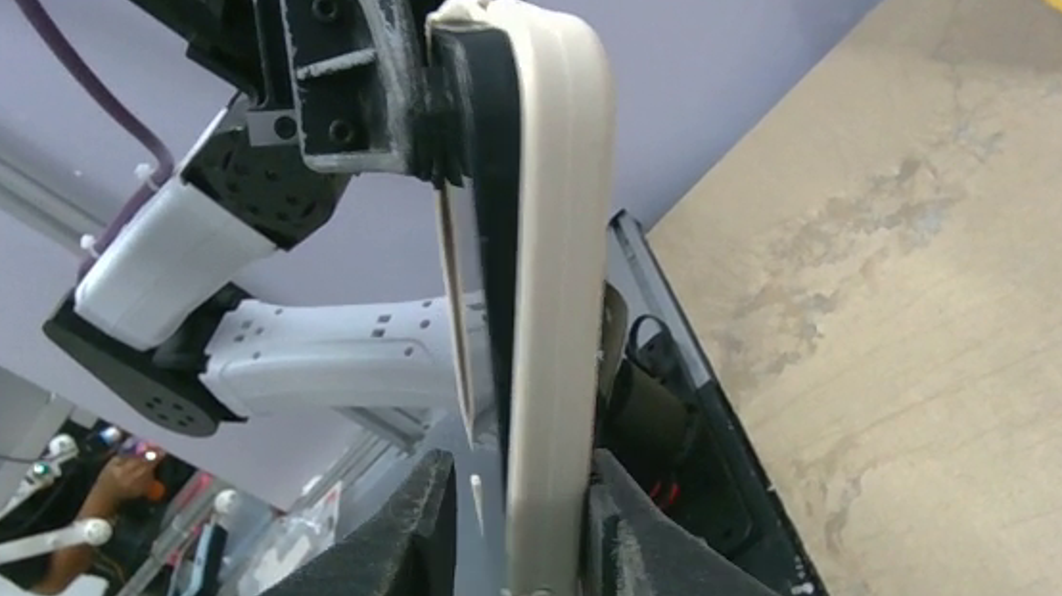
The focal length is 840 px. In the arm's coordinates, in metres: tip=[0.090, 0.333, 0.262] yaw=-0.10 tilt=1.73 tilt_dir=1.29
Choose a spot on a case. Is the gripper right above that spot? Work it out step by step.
Case: pixel (554, 292)
Going straight down, the gripper lands: below the image
Error right in the image ≈ 0.035 m
Error up in the image ≈ -0.013 m (measured parallel to the ground, though from here the point appears above the landing spot)
Image right, in the arm's axes = (cos(yaw), sin(yaw)) = (cos(-0.10), sin(-0.10)) = (0.995, -0.100)
Image up, in the arm's axes = (-sin(yaw), cos(yaw)) = (0.100, 0.995)
Move = error right * image right + error up * image up = 0.035 * (0.995, -0.100) + (-0.013) * (0.100, 0.995) = (0.034, -0.016) m
New position = tip + move = (0.090, 0.333) + (0.034, -0.016) = (0.124, 0.317) m
Length of the move = sqrt(0.034^2 + (-0.016)^2) = 0.038 m
Lined up (within 0.02 m)? 0.038 >= 0.02, so no
